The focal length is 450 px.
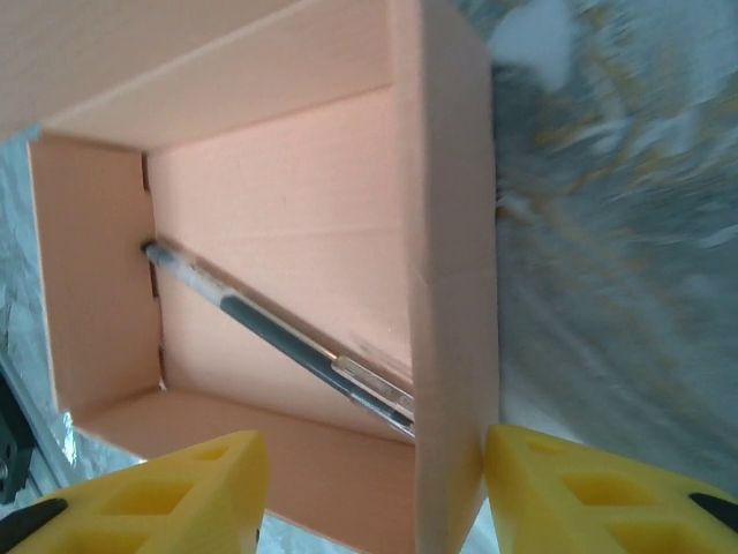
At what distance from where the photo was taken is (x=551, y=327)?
0.339 feet

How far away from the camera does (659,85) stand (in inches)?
3.47

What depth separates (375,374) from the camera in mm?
132

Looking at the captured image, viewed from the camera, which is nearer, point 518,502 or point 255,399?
point 518,502

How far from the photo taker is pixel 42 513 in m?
0.06

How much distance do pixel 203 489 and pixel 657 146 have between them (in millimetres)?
103

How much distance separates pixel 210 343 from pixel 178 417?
29mm

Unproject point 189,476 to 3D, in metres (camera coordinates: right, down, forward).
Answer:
(-0.029, 0.032, 0.072)

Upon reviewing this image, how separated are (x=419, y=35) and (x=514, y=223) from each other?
0.05 meters

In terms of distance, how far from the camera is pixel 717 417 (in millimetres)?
87

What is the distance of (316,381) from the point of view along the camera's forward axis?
0.484 feet

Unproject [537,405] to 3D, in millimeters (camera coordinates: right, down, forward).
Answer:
(40, 30, 107)

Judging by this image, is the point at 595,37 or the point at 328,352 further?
the point at 328,352

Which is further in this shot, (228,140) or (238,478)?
(228,140)

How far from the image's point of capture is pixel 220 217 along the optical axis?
0.16 meters

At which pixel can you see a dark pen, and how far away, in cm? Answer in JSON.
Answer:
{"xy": [278, 339], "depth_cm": 14.8}

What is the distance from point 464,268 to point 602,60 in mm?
53

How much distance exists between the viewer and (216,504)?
67 millimetres
